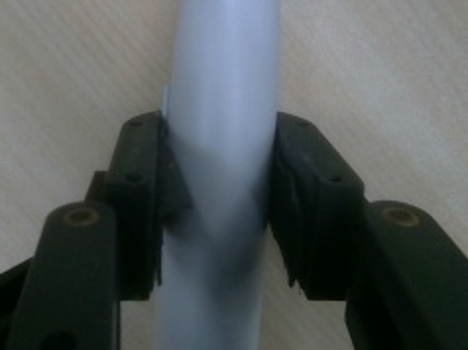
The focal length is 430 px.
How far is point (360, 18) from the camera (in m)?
0.111
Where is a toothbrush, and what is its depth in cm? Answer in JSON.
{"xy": [219, 99], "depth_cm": 8.6}
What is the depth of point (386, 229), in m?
0.066
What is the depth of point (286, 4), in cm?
11.2
